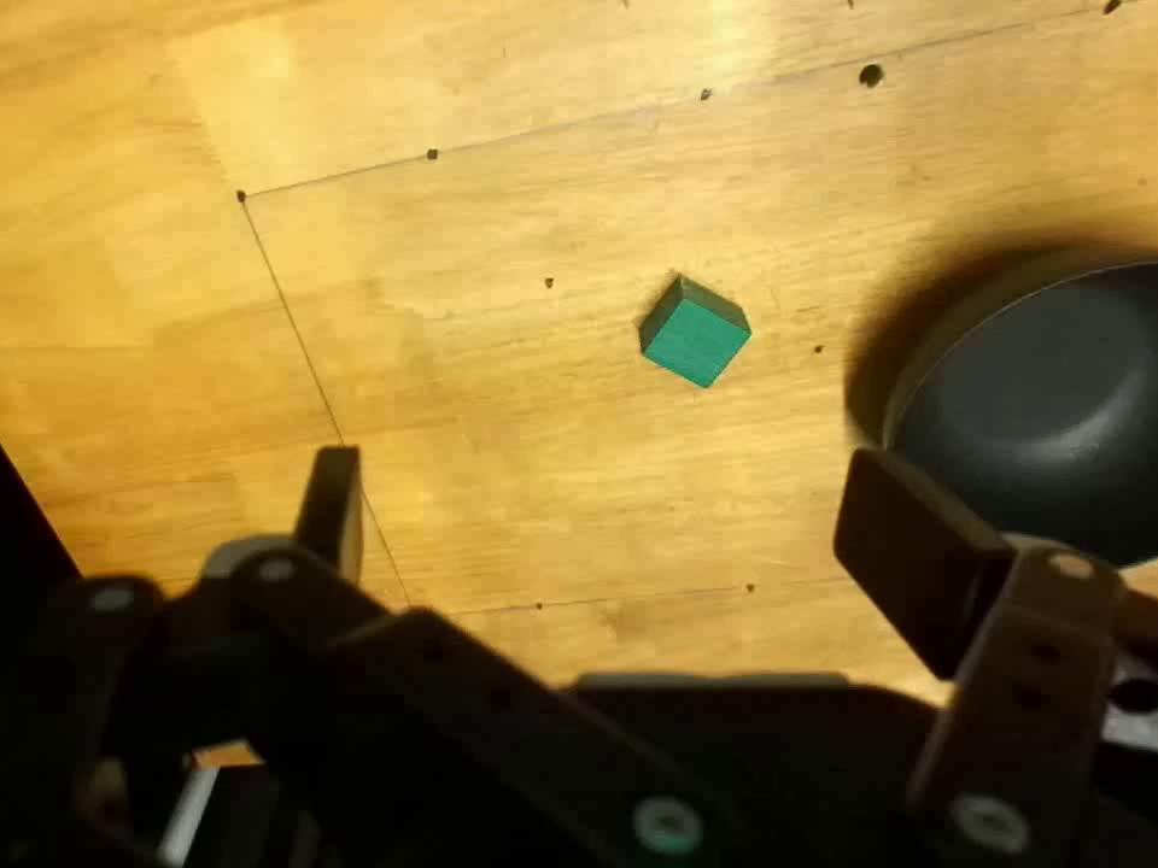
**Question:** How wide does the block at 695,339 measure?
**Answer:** 2.0 inches

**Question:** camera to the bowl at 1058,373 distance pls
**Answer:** 18.9 inches

